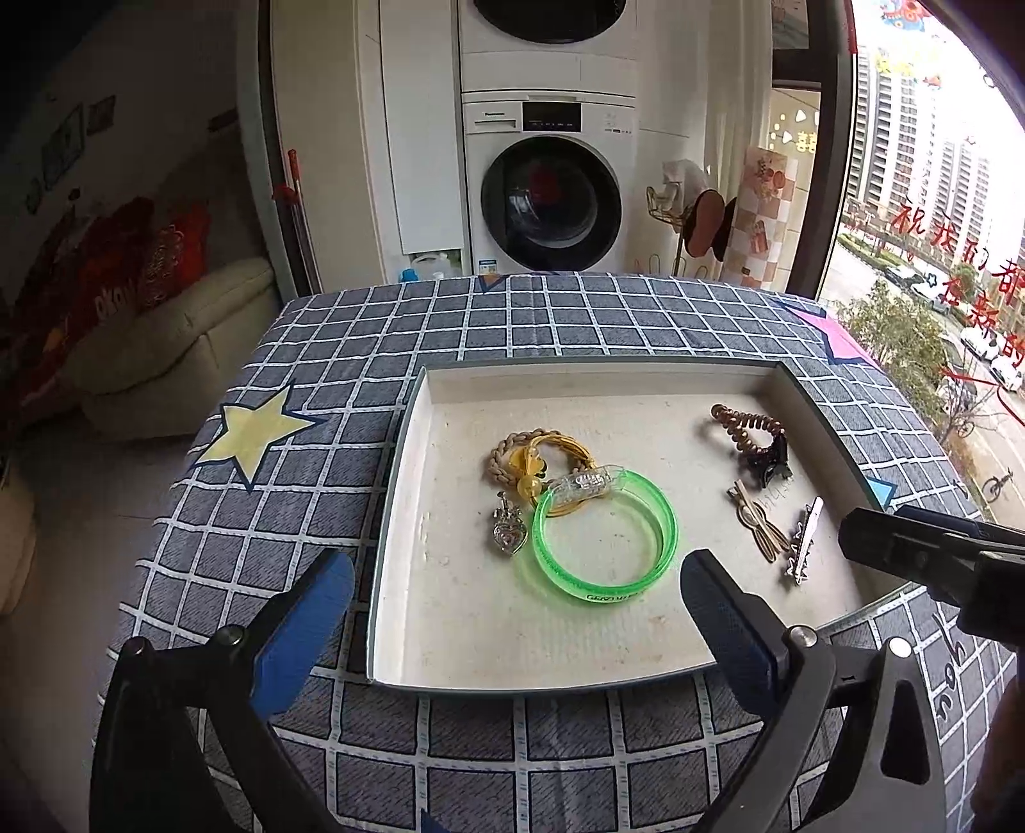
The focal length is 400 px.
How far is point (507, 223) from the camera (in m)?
1.23
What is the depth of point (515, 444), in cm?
25.2
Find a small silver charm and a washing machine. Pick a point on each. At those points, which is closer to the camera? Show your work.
Small silver charm: at (510, 530), depth ≈ 20.8 cm
Washing machine: at (549, 163), depth ≈ 103.3 cm
Compare the depths: 20.8 < 103.3
Closer to the camera: small silver charm
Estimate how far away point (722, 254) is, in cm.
103.0
